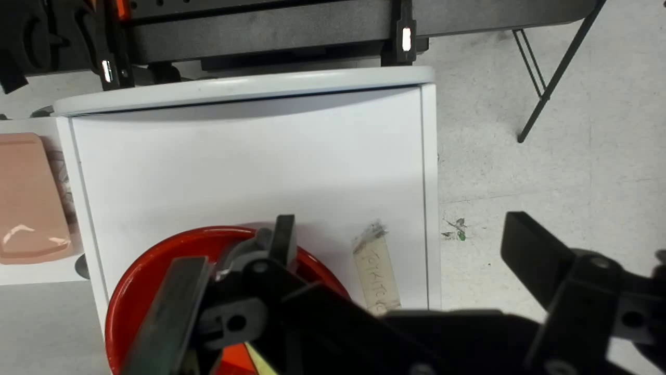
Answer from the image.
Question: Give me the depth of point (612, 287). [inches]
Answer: Approximately 4.1 in

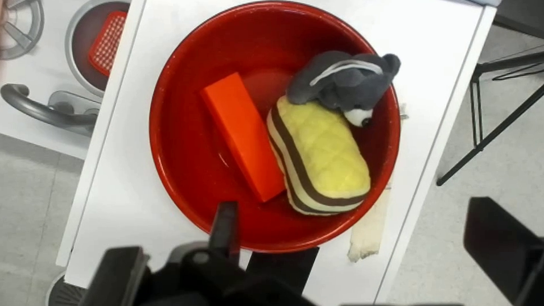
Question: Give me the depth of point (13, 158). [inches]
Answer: Approximately 45.4 in

